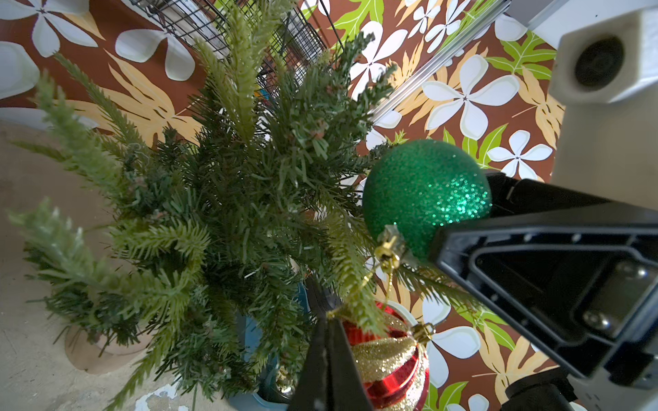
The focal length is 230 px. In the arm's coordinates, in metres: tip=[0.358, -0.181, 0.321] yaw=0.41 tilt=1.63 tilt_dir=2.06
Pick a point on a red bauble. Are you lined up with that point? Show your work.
Red bauble: at (391, 360)
Where the gripper would land, going straight down: (328, 333)
Gap right in the picture ≈ 0.062 m
Gap up in the picture ≈ 0.024 m, after correcting for the viewing angle (in raw pixels, the point is below the landing spot)
Picture right, in the arm's axes = (cos(yaw), sin(yaw)) = (cos(0.41), sin(0.41)) = (0.917, 0.399)
Picture up, in the arm's axes = (-sin(yaw), cos(yaw)) = (-0.399, 0.917)
Move = gap right * picture right + gap up * picture up = 0.062 * (0.917, 0.399) + 0.024 * (-0.399, 0.917) = (0.047, 0.047) m
Goal = tip + move = (0.358, -0.181) + (0.047, 0.047) = (0.405, -0.134) m
Distance to move = sqrt(0.047^2 + 0.047^2) = 0.066 m
Lined up (within 0.02 m)? 0.066 >= 0.02, so no
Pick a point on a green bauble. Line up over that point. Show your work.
Green bauble: at (426, 190)
Where the gripper would land, going straight down: (328, 333)
Gap right in the picture ≈ -0.014 m, after correcting for the viewing angle (in raw pixels, the point is right of the landing spot)
Gap up in the picture ≈ 0.016 m
Picture right, in the arm's axes = (cos(yaw), sin(yaw)) = (cos(0.41), sin(0.41)) = (0.917, 0.399)
Picture up, in the arm's axes = (-sin(yaw), cos(yaw)) = (-0.399, 0.917)
Move = gap right * picture right + gap up * picture up = -0.014 * (0.917, 0.399) + 0.016 * (-0.399, 0.917) = (-0.019, 0.009) m
Goal = tip + move = (0.358, -0.181) + (-0.019, 0.009) = (0.339, -0.172) m
Distance to move = sqrt((-0.019)^2 + 0.009^2) = 0.021 m
Already lined up (within 0.02 m)? 0.021 >= 0.02, so no
